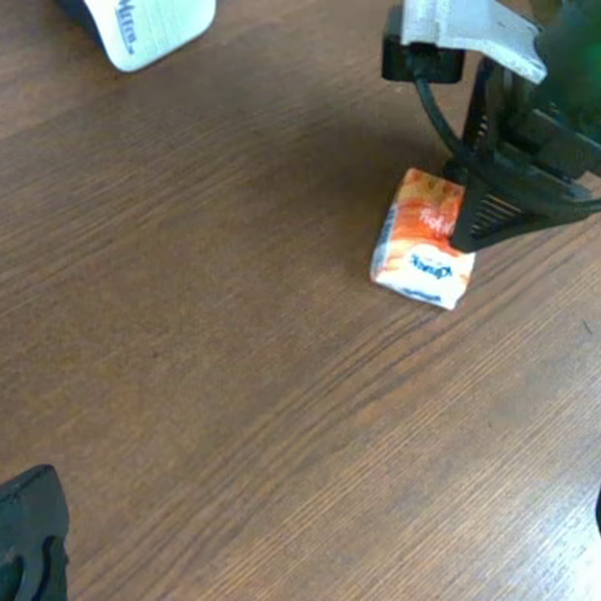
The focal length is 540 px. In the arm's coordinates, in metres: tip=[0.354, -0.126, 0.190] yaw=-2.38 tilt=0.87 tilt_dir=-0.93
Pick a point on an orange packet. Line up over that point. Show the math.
Orange packet: at (421, 267)
Where the gripper would land: (277, 521)
Offset right in the picture ≈ 0.076 m
Offset up in the picture ≈ 0.138 m
Picture right, in the arm's axes = (cos(yaw), sin(yaw)) = (cos(-2.38), sin(-2.38)) = (-0.724, -0.690)
Picture up, in the arm's axes = (-sin(yaw), cos(yaw)) = (0.690, -0.724)
Move = offset right × picture right + offset up × picture up = 0.076 × (-0.724, -0.690) + 0.138 × (0.690, -0.724) = (0.040, -0.152) m
Goal = tip + move = (0.354, -0.126) + (0.040, -0.152) = (0.394, -0.278) m
Distance to move = √(0.040² + (-0.152)²) = 0.157 m
Lined up before moving (within 0.02 m)? 0.157 ≥ 0.02, so no
